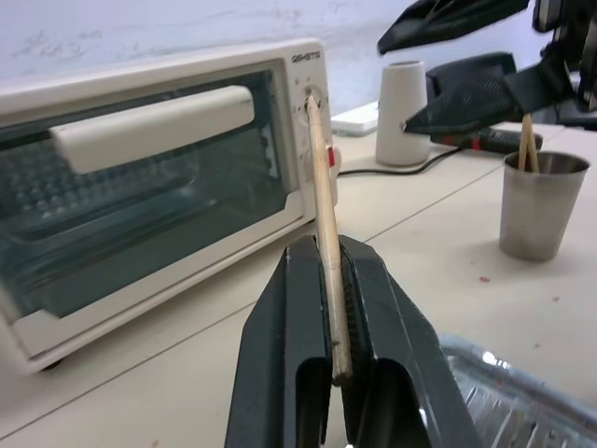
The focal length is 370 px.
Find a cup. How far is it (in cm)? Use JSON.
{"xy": [534, 204], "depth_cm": 29.6}
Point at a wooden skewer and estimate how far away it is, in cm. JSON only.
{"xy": [321, 168], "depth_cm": 11.8}
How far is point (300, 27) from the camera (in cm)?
68.8
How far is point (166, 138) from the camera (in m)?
0.228
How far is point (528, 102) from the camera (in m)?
0.166
